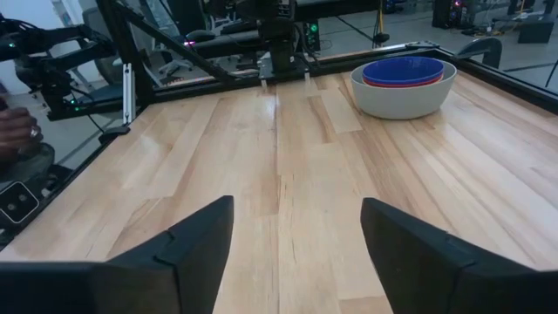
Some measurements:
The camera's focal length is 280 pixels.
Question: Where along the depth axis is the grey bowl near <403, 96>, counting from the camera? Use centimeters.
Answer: around 41.4 centimetres

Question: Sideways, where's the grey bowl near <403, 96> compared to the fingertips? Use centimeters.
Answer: 17.4 centimetres to the right

